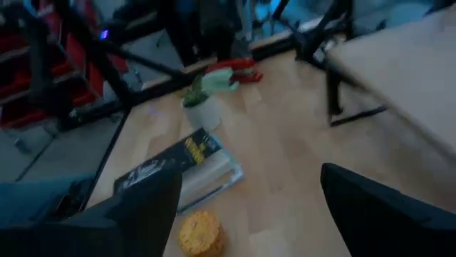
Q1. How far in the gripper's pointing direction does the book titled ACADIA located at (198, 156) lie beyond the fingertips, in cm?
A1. 25 cm forward.

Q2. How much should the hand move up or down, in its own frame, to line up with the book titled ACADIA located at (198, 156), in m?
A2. You'd move 0.13 m down.

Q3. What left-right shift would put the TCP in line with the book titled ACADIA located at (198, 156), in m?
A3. 0.06 m left, approximately.

